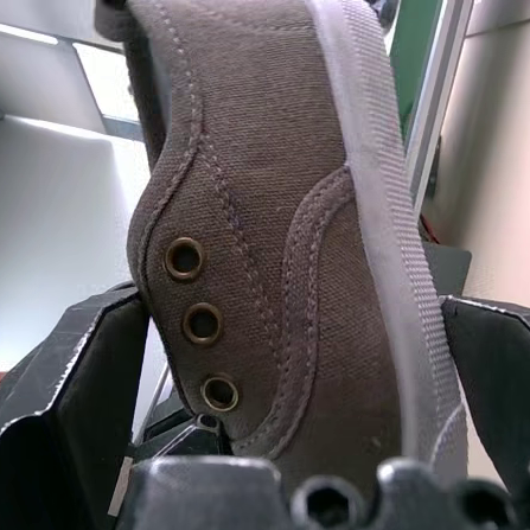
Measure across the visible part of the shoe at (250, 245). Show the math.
Actual span ≈ 5.8 cm
Opposite edges: (132, 271), (411, 211)
Apparent span = √((411 - 132)² + (271 - 211)²) = 285 px
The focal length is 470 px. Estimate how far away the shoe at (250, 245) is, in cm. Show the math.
Depth = focal length × actual span / apparent span = 470 × 5.8 / 285 = 9.6 cm
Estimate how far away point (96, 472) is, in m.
0.069
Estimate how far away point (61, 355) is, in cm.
6.7
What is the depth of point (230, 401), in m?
0.098
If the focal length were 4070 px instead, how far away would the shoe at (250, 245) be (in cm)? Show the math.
Depth = focal length × actual span / apparent span = 4070 × 5.8 / 285 = 82.8 cm
